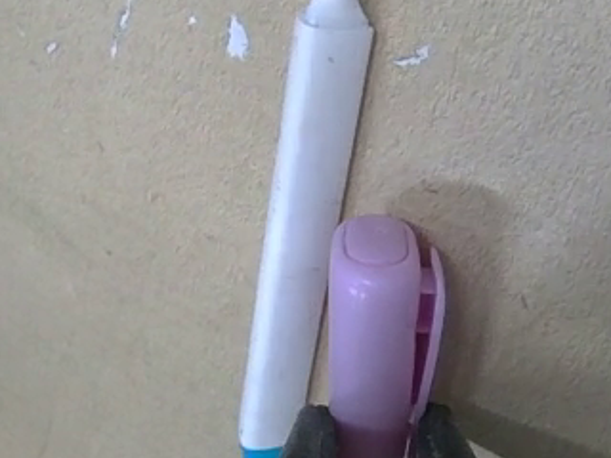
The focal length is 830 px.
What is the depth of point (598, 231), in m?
0.124
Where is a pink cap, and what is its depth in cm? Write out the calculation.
Location: (388, 291)
Endpoints: (329, 345), (438, 345)
Apparent span = 438 − 329 = 109 px
Actual span ≈ 1.8 cm
Distance from the camera = focal length × actual span ÷ apparent span = 830 × 1.8 ÷ 109 = 13.7 cm
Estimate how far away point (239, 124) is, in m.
0.155
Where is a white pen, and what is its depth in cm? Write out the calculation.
Location: (331, 42)
Endpoints: (275, 168), (346, 180)
Apparent span = √((346 − 275)² + (180 − 168)²) = 72 px
Actual span ≈ 1.2 cm
Distance from the camera = focal length × actual span ÷ apparent span = 830 × 1.2 ÷ 72 = 13.8 cm
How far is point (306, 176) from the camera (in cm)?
13.7
